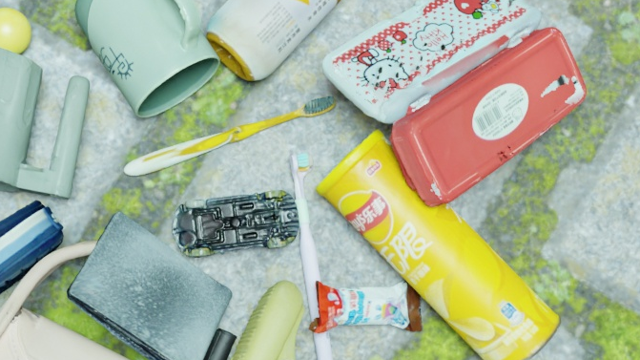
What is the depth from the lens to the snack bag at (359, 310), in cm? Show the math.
Opposite edges: (310, 325), (422, 325)
Physical size across the view ≈ 9.2 cm
Size in pixels = 422 − 310 = 112 px
Focal length ≈ 880 px
Depth = focal length × physical size ÷ size in pixels = 880 × 9.2 ÷ 112 = 72.3 cm
